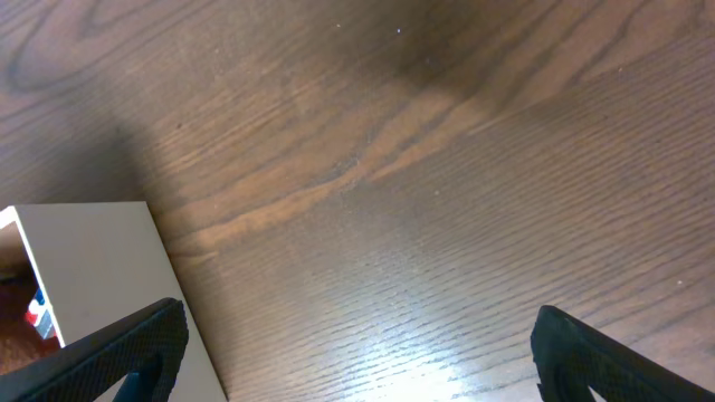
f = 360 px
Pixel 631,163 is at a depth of 22 cm.
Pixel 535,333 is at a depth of 10 cm.
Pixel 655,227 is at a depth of 22 cm.
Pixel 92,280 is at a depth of 24 cm.
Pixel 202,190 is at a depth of 30 cm.
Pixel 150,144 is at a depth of 32 cm.
